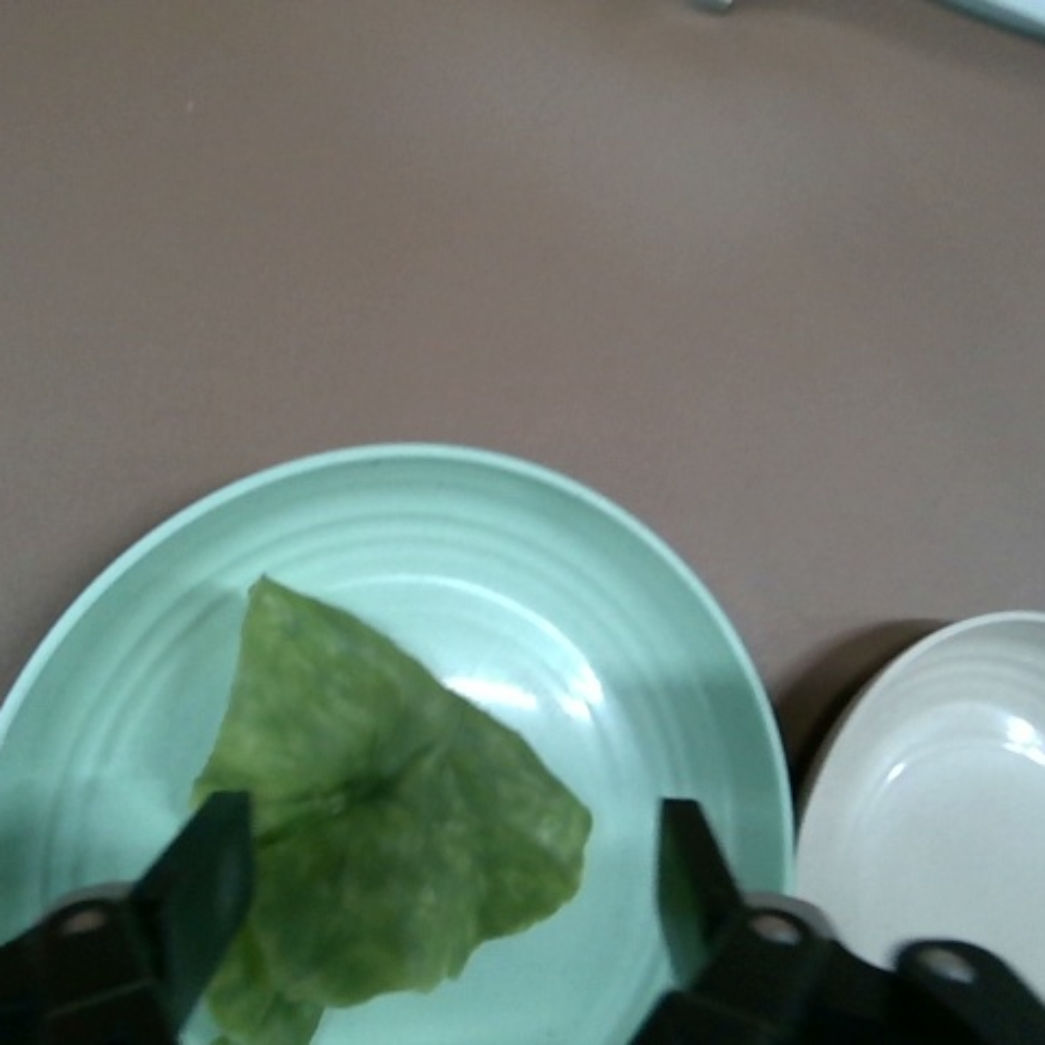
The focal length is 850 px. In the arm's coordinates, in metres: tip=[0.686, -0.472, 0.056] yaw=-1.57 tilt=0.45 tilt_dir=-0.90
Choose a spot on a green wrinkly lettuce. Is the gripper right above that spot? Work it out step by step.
Green wrinkly lettuce: pixel (416, 837)
Spot straight below the gripper: (408, 823)
Error right in the image ~ 0.002 m
Error up in the image ~ -0.004 m
Image right, in the arm's axes = (cos(yaw), sin(yaw)) = (cos(-1.57), sin(-1.57)) = (0.001, -1.000)
Image up, in the arm's axes = (-sin(yaw), cos(yaw)) = (1.000, 0.001)
Move = error right * image right + error up * image up = 0.002 * (0.001, -1.000) + (-0.004) * (1.000, 0.001) = (-0.004, -0.002) m
Goal = tip + move = (0.686, -0.472) + (-0.004, -0.002) = (0.682, -0.474) m
Distance to move = sqrt((-0.004)**2 + (-0.002)**2) = 0.004 m
Lined up (within 0.02 m)? 0.004 < 0.02, so yes
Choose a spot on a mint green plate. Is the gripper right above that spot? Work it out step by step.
Mint green plate: pixel (512, 578)
Spot straight below the gripper: (408, 823)
Error right in the image ~ 0.031 m
Error up in the image ~ 0.060 m
Image right, in the arm's axes = (cos(yaw), sin(yaw)) = (cos(-1.57), sin(-1.57)) = (0.001, -1.000)
Image up, in the arm's axes = (-sin(yaw), cos(yaw)) = (1.000, 0.001)
Move = error right * image right + error up * image up = 0.031 * (0.001, -1.000) + 0.060 * (1.000, 0.001) = (0.060, -0.031) m
Goal = tip + move = (0.686, -0.472) + (0.060, -0.031) = (0.746, -0.503) m
Distance to move = sqrt(0.060**2 + (-0.031)**2) = 0.068 m
Lined up (within 0.02 m)? 0.068 >= 0.02, so no
